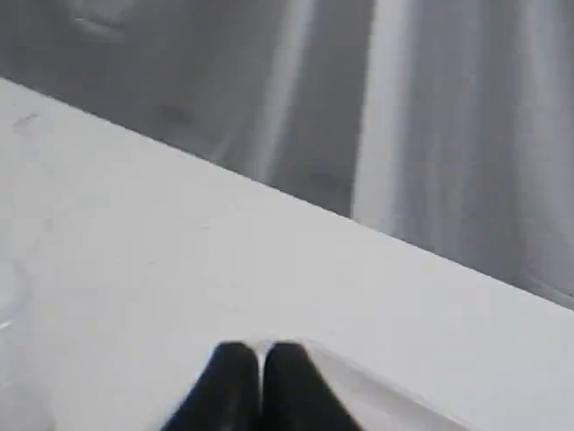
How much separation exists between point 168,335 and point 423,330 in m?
0.197

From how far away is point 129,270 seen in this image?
0.642 metres

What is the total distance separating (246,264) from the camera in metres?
0.665

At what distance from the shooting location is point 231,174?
79.5 cm

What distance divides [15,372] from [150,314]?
22.7 centimetres

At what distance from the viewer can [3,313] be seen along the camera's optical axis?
1.158ft

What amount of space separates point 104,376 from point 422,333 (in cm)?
24.3

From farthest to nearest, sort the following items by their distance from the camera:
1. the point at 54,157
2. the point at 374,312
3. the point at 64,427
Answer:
the point at 54,157, the point at 374,312, the point at 64,427

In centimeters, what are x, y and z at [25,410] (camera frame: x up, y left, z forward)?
(-9.8, 13.1, 38.8)

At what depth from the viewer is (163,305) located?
609mm

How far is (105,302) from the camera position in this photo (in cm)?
60.6

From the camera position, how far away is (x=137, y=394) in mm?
526

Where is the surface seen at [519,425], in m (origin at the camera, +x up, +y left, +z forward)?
(-0.142, -0.157, 0.538)

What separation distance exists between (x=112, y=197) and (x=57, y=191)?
0.053 metres

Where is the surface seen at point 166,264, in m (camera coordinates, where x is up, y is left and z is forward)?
(-0.041, 0.101, 0.654)

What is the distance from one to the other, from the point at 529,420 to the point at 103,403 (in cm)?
28.9

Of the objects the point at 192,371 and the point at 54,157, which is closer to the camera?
the point at 192,371

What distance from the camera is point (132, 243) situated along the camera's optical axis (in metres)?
0.677

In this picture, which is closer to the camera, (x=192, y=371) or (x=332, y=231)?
(x=192, y=371)

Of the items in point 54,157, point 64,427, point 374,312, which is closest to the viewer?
point 64,427

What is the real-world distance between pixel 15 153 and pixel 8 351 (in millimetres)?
472

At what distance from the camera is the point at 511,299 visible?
26.12 inches

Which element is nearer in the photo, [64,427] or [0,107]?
[64,427]
